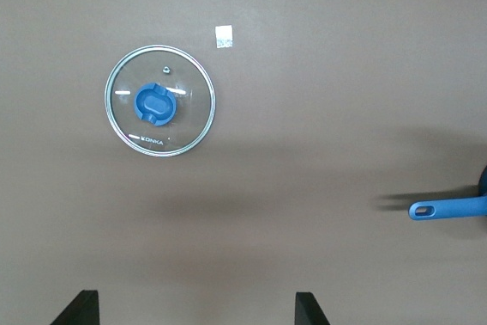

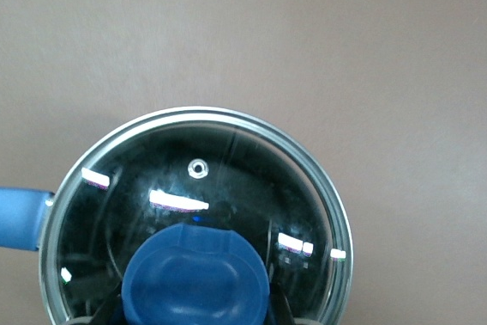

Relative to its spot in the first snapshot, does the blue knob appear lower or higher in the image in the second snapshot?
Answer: lower
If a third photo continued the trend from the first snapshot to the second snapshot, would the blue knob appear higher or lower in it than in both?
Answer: lower
